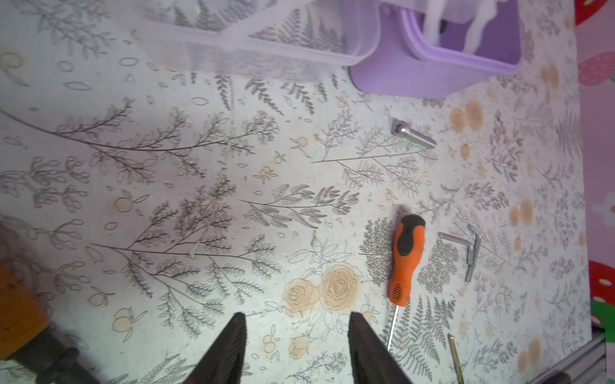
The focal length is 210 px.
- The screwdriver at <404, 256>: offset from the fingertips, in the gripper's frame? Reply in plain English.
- The hand-frame displacement from the fingertips to the screwdriver at <404, 256> is 10.5 cm to the right, 5.1 cm down and 10.1 cm forward.
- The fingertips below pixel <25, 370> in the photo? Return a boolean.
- False.
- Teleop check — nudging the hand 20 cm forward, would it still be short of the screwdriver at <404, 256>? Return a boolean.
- False
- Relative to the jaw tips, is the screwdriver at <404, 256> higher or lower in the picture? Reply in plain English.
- The screwdriver at <404, 256> is higher in the picture.
